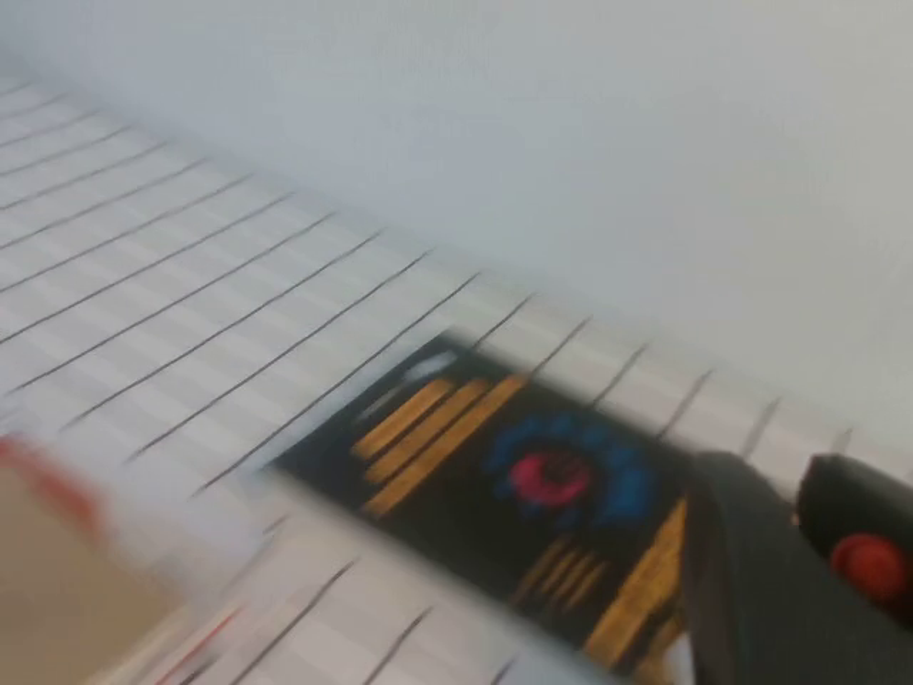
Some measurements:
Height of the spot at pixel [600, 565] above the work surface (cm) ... 3
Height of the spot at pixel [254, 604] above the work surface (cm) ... 0
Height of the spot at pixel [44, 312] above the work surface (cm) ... 0
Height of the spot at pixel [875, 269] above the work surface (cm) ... 12
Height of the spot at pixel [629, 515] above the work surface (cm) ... 3
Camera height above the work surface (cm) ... 37
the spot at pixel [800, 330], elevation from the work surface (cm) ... 6
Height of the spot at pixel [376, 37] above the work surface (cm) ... 16
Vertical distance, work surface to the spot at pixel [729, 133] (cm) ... 17
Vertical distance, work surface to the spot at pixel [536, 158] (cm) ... 11
